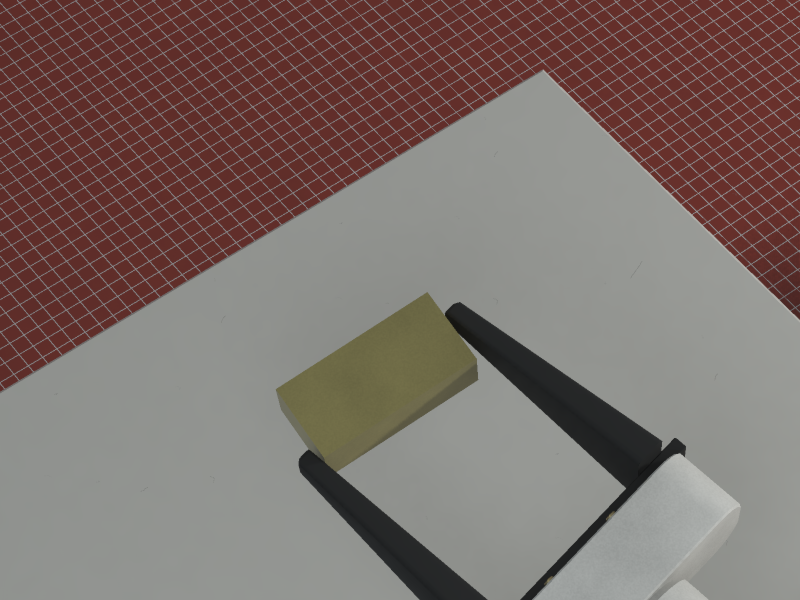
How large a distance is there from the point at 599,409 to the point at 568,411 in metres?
0.01

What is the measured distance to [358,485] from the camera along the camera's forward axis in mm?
1230

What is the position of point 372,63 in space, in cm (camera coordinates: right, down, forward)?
(-2.5, -21.1, 250.0)

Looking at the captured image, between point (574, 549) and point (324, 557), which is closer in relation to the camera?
point (574, 549)

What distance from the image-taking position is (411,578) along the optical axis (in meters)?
1.05

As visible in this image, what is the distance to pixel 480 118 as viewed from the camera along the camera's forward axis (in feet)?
4.43

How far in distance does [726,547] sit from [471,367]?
194 mm

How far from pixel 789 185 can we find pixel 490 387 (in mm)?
1212

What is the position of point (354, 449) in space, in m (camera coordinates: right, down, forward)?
(-0.017, 0.057, 1.077)

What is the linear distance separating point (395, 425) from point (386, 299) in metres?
0.21

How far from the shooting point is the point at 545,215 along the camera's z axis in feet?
4.32

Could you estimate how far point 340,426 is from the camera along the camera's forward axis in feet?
3.50

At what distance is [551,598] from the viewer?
1.03 meters

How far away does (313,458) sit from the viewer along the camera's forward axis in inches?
42.08

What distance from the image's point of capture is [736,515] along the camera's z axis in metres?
1.05

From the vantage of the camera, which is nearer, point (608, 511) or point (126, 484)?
point (608, 511)

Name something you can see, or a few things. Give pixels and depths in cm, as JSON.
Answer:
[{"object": "block", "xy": [378, 383], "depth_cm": 107.4}]

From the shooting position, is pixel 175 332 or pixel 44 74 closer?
pixel 175 332
